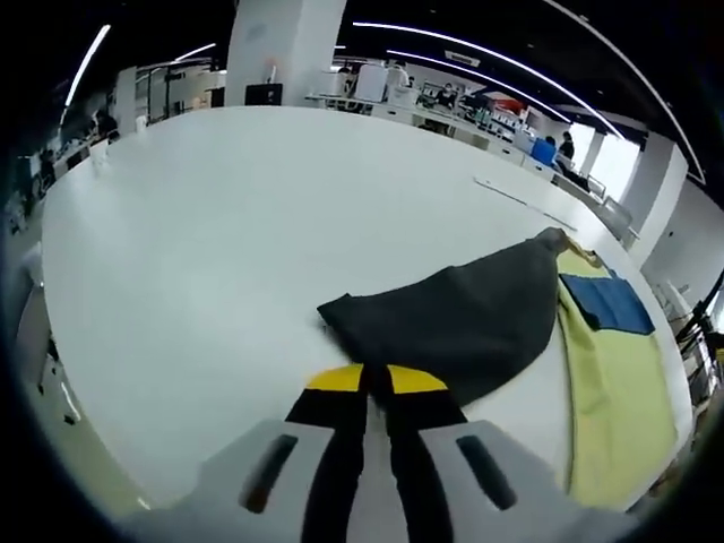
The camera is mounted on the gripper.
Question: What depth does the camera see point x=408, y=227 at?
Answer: 25.1 cm

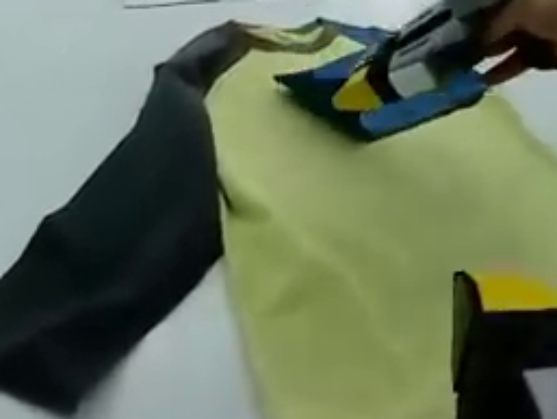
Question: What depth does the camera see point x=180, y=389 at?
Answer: 22.5 cm

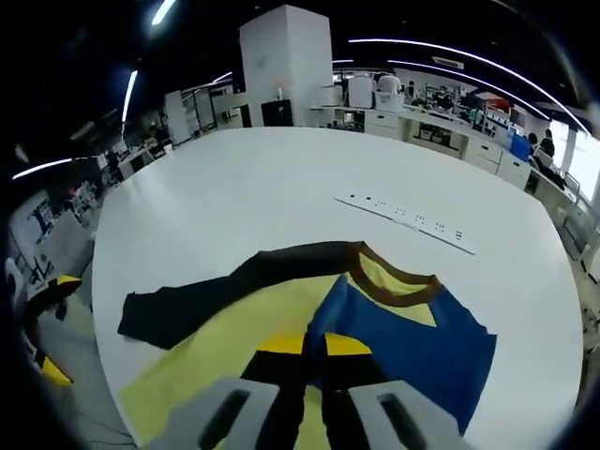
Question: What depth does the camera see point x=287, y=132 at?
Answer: 87.2 cm

